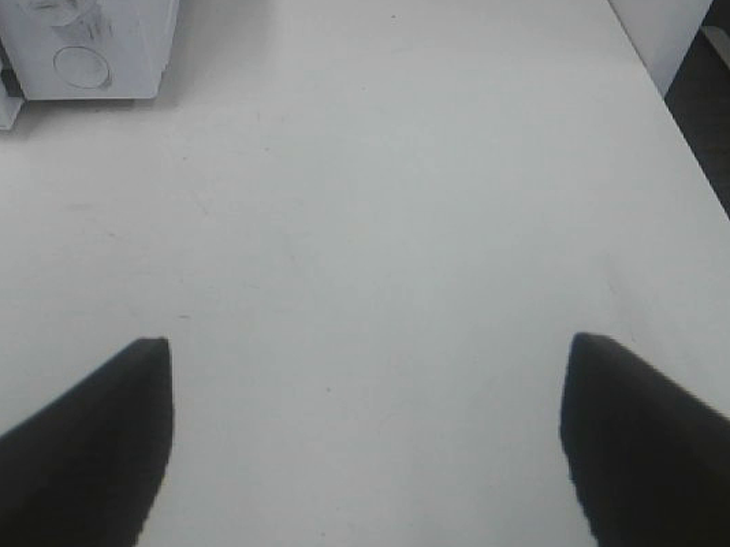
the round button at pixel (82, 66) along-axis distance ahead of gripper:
0.381 m.
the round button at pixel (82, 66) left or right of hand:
Left.
